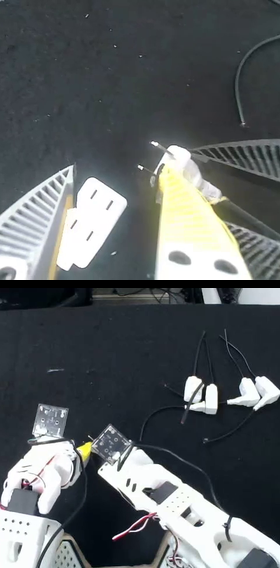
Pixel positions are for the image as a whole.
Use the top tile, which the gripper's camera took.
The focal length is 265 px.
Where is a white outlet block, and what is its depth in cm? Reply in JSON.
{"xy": [89, 223], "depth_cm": 16.8}
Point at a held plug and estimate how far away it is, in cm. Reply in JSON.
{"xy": [179, 160], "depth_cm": 12.9}
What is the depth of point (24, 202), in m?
0.097
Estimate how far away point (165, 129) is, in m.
0.204
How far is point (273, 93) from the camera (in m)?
0.216
